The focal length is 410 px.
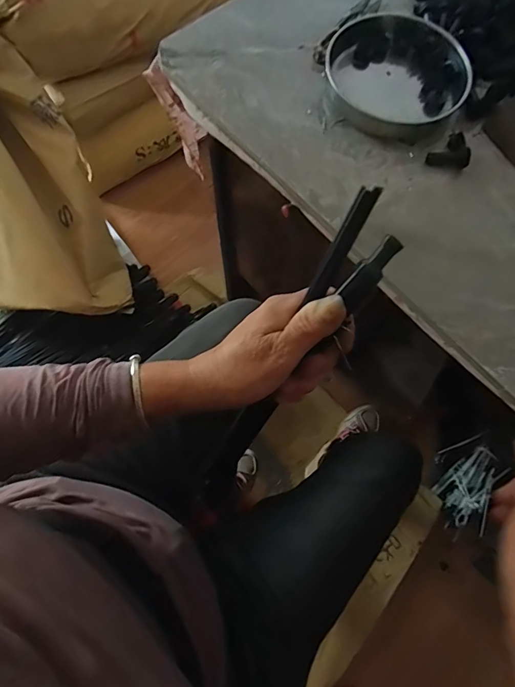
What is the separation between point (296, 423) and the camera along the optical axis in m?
1.06

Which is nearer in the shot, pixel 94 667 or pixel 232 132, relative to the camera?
pixel 94 667

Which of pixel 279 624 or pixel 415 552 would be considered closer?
pixel 279 624

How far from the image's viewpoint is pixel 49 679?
18.8 centimetres

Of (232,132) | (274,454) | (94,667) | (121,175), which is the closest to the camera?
(94,667)

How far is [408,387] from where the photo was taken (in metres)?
1.06

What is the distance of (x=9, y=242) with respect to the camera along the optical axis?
93.4cm

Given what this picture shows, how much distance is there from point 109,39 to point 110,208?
16.73 inches

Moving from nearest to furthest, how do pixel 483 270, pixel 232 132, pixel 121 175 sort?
1. pixel 483 270
2. pixel 232 132
3. pixel 121 175

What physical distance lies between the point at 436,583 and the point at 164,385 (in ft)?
3.40

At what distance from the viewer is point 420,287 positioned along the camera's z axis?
0.36 m

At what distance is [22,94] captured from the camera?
931 mm

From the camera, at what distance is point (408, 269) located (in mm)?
364

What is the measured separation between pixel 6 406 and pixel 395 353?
0.92 meters

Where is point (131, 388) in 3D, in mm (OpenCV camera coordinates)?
(-87, 31, 282)

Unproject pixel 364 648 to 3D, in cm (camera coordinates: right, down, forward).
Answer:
(26.6, 75.7, 101.4)

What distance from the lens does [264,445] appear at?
100.6cm

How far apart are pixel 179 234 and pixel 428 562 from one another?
1.15m

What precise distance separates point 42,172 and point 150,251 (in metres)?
0.36

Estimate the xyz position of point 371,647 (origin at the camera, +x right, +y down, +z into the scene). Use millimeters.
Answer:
(281, 750, 1005)

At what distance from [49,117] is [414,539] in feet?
4.45

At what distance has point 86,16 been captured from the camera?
3.078ft
